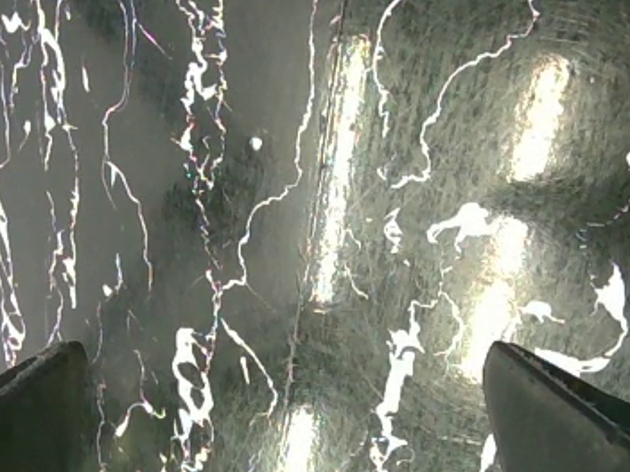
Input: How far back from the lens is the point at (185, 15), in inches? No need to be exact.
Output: Maybe 10 in.
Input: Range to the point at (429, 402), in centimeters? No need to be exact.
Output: Approximately 22 cm.
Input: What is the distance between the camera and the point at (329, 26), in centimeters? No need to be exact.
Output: The point at (329, 26) sits about 21 cm away.
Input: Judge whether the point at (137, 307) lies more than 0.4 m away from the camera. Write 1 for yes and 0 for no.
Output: 0
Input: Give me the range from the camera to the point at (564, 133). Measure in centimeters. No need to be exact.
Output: I'd say 17 cm.
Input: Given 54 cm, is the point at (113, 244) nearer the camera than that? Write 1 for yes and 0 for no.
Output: 1
